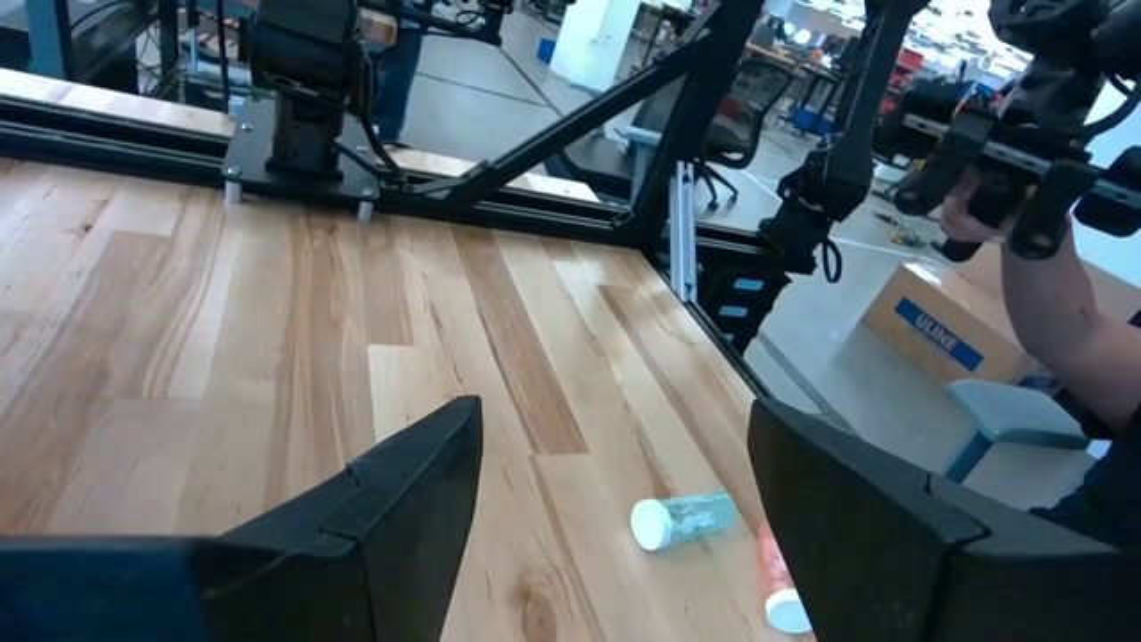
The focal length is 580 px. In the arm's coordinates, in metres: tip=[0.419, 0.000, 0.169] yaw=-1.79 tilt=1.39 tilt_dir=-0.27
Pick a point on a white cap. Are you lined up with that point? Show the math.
White cap: at (651, 525)
Going straight down, the gripper lands: below the picture
Gap right in the picture ≈ 0.086 m
Gap up in the picture ≈ 0.136 m
Picture right, in the arm's axes = (cos(yaw), sin(yaw)) = (cos(-1.79), sin(-1.79)) = (-0.217, -0.976)
Picture up, in the arm's axes = (-sin(yaw), cos(yaw)) = (0.976, -0.217)
Move = gap right × picture right + gap up × picture up = 0.086 × (-0.217, -0.976) + 0.136 × (0.976, -0.217) = (0.114, -0.113) m
New position = tip + move = (0.419, 0.000) + (0.114, -0.113) = (0.533, -0.113) m
Distance to move = √(0.114² + (-0.113)²) = 0.161 m
Lined up (within 0.02 m)? 0.161 ≥ 0.02, so no
